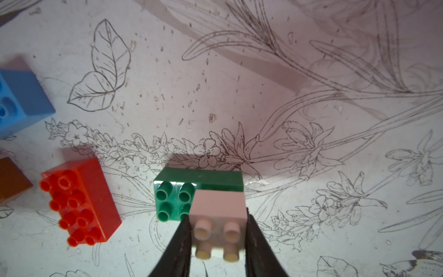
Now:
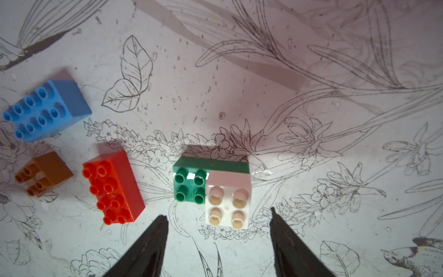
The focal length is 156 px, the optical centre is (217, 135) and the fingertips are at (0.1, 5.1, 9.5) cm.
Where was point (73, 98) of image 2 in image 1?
[29, 93]
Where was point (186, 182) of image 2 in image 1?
[170, 199]
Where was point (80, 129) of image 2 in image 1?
[41, 131]
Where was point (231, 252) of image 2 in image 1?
[221, 271]
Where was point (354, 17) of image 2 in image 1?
[360, 11]
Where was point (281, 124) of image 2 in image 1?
[279, 128]
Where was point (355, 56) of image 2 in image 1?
[360, 55]
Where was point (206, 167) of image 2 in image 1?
[193, 179]
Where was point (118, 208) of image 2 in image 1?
[85, 226]
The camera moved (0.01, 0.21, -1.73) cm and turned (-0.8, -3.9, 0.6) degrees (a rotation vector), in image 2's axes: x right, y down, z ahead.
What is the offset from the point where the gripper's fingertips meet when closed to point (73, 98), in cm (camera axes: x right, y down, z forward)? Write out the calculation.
Same point in image 1: (29, 93)
Lens distortion: small
With the camera's turn undone = (29, 93) rotated by (0.8, 3.9, -0.6) degrees = (52, 96)
Parallax in x = 52 − 73 = -21 px
Pixels from centre = 52 − 217 = -165 px
Depth = (focal length × move right − pixels from centre × move ahead) ÷ parallax = (156 × 0.01 − (-165) × (-1.73)) ÷ (-21) = (1.56 − 285.45) ÷ (-21) = -283.89 ÷ (-21) = 13.5 cm
Right of the camera ≈ -12.6 cm
Down from the camera ≈ -3.0 cm
From the fingertips = (right, down, depth) − fingertips = (-12.6, -3.0, 13.5) − (0.1, 5.1, 9.5) = (-12.7, -8.1, 4.0) cm
Would closing now pinch that exact spot? no
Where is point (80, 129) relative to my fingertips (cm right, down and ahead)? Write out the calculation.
Same point in image 1: (41, 131)
Lens distortion: small
With the camera's turn undone = (41, 131) rotated by (0.8, 3.9, -0.6) degrees = (63, 131)
Parallax in x = 63 − 80 = -17 px
Pixels from centre = 63 − 217 = -154 px
Depth = (focal length × move right − pixels from centre × move ahead) ÷ parallax = (156 × 0.01 − (-154) × (-1.73)) ÷ (-17) = (1.56 − 266.42) ÷ (-17) = -264.86 ÷ (-17) = 15.6 cm
Right of the camera = (x − centre x) × depth ÷ focal length = (80 − 217) × 15.6 ÷ 156 = -13.7 cm
Down from the camera = (y − centre y) × depth ÷ focal length = (129 − 135) × 15.6 ÷ 156 = -0.6 cm
From the fingertips = (right, down, depth) − fingertips = (-13.7, -0.6, 15.6) − (0.1, 5.1, 9.5) = (-13.8, -5.7, 6.1) cm
Would closing now pinch that exact spot? no
